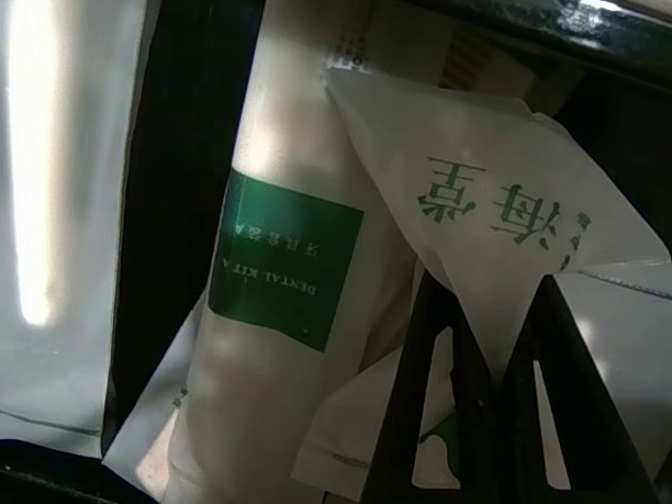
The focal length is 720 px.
Ranking the spot at 155,179 and the spot at 324,98 by depth, the farther comes out as the spot at 155,179.
The spot at 152,310 sits 15.9 centimetres from the camera.
The distance between the lens and the spot at 560,38 is 8.4 centimetres.
The estimated depth of the spot at 24,48 from the camera is 14.1 centimetres.
The spot at 324,98 lies at a distance from the spot at 150,59 of about 3.7 centimetres.
